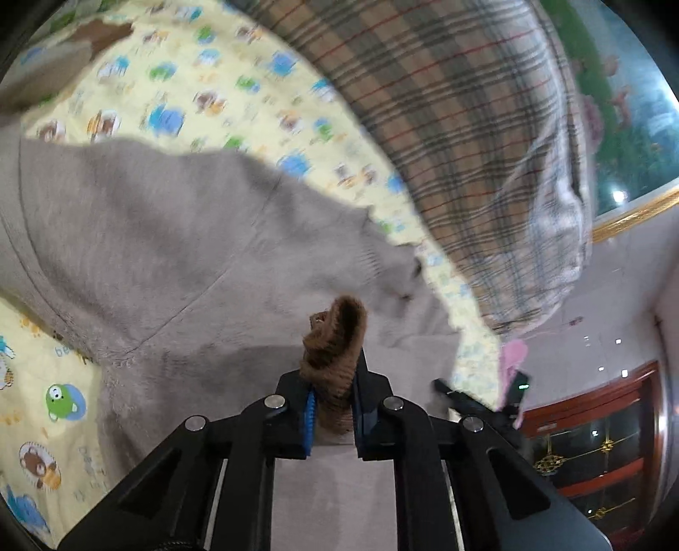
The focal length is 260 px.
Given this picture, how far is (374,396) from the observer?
0.083 meters

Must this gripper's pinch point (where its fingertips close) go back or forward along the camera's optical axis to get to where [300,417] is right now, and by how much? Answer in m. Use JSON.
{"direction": "back", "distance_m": 0.057}

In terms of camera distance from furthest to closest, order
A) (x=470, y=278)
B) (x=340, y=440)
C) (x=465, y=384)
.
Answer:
(x=470, y=278)
(x=465, y=384)
(x=340, y=440)

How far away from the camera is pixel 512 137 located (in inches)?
10.69

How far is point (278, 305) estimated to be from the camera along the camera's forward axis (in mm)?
202

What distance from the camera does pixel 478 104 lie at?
9.69 inches

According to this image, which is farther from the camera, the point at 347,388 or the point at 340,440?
the point at 340,440

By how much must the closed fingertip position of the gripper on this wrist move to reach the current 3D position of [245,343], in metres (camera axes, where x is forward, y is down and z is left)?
(0.042, 0.006, 0.061)

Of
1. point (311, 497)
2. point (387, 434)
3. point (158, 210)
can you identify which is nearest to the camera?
point (387, 434)

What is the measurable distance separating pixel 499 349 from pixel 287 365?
35.89 inches

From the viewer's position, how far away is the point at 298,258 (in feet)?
0.750

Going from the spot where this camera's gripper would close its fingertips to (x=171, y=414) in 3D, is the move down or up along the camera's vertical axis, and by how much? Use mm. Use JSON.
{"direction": "down", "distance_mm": 41}

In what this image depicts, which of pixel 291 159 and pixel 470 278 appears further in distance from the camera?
pixel 470 278

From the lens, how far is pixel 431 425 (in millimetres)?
66

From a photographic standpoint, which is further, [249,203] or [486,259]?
[486,259]

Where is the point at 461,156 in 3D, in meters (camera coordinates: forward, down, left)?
(0.326, -0.194, -0.192)

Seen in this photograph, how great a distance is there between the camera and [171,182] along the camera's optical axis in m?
0.146

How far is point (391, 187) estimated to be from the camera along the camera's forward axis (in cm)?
36.0

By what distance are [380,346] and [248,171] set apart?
232mm

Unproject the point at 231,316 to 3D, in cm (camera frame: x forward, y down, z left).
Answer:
(16.9, 2.2, 7.0)

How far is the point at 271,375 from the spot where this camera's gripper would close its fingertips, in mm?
76

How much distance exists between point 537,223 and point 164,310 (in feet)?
2.038

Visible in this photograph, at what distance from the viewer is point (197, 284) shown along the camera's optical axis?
154 mm

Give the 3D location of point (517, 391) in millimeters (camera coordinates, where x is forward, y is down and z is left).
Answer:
(296, 158, -273)

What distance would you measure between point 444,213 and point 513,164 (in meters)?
0.160

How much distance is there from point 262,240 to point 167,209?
0.082m

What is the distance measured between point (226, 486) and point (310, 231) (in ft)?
0.715
